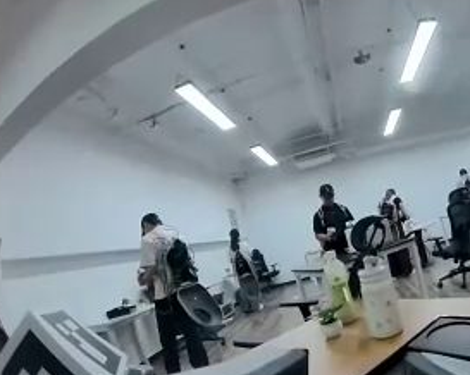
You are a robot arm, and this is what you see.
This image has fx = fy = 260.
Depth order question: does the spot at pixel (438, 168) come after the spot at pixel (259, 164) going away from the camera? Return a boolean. False
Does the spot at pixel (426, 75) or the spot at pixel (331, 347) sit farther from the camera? spot at pixel (426, 75)
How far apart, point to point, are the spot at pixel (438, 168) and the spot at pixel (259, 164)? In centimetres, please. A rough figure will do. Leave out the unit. 407
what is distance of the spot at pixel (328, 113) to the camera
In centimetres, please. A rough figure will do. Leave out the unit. 495
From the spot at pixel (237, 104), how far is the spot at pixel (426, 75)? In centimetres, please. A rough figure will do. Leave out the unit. 342
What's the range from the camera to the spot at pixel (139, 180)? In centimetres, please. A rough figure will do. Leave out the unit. 432
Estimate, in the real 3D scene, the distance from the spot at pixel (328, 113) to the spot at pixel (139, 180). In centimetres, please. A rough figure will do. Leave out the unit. 355
